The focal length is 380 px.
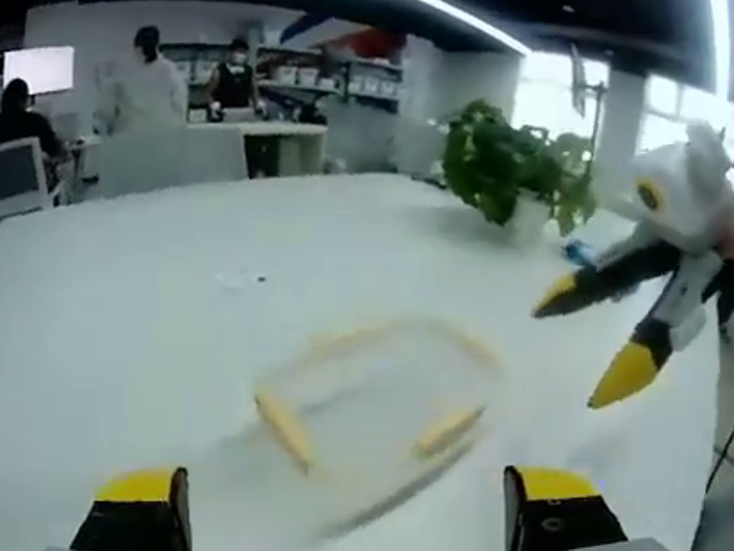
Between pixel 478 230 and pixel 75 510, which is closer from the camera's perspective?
pixel 75 510

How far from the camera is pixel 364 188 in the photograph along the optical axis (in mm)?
1107

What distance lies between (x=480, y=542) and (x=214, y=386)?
0.849 ft

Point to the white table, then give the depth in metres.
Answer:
(120, 348), 0.330 metres

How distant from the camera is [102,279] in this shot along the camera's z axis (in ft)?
1.466

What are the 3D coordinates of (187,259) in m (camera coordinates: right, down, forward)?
(-0.274, -0.027, 0.536)

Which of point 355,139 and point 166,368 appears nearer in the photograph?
point 166,368

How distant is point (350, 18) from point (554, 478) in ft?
19.877

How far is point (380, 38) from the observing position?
5099mm

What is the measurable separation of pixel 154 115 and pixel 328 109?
1.118 meters

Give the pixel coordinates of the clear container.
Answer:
(378, 411)

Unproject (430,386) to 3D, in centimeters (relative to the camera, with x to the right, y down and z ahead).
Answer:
(6.3, 10.8, 35.9)

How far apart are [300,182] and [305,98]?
4.574m

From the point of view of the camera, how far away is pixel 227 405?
0.296m

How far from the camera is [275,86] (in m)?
4.707

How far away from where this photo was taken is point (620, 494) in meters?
0.239

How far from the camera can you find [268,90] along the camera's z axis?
469.4 centimetres

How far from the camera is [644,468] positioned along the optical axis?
0.265 metres

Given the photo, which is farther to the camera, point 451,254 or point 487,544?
point 451,254
